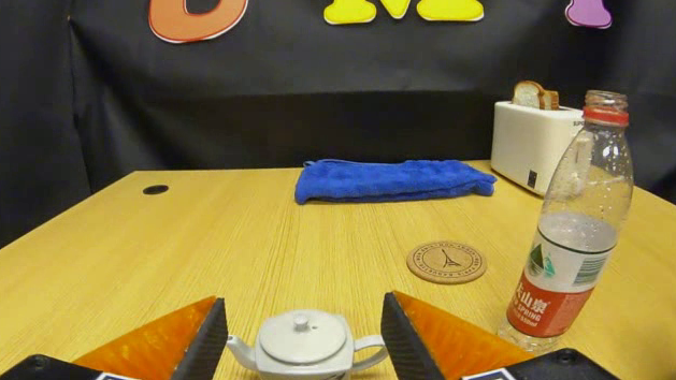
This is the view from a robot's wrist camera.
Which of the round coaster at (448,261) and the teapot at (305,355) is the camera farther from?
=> Measured from the camera, the farther of the round coaster at (448,261) and the teapot at (305,355) is the round coaster.
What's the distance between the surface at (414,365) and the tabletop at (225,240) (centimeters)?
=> The distance separating the surface at (414,365) and the tabletop at (225,240) is roughly 36.0 centimeters.
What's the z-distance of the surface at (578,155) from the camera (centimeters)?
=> The distance between the lens and the surface at (578,155) is 17.3 centimeters.
